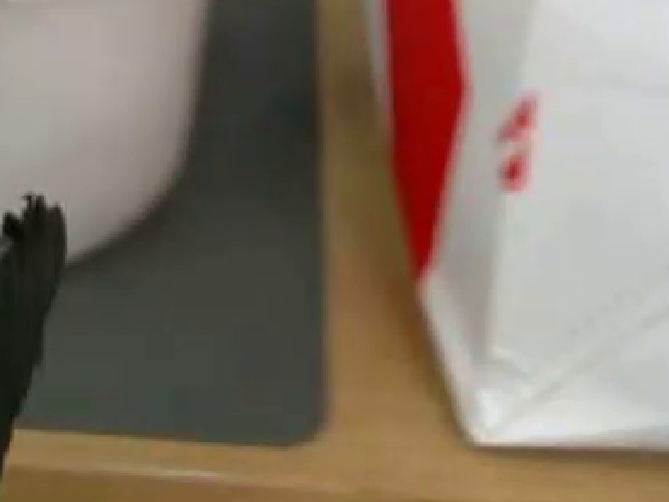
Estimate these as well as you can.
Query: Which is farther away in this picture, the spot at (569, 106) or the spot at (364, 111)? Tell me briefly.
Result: The spot at (364, 111) is farther.
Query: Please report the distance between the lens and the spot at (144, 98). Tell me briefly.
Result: Around 30.5 centimetres.
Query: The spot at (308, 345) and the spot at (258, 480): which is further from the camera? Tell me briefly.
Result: The spot at (308, 345) is deeper.
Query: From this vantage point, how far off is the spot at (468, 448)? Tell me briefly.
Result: It's about 27.1 centimetres away.
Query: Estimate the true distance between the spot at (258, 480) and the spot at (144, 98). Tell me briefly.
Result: The distance is about 11.7 centimetres.
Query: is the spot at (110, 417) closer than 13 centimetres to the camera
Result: no
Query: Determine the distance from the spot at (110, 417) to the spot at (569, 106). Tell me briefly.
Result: Roughly 15.8 centimetres.
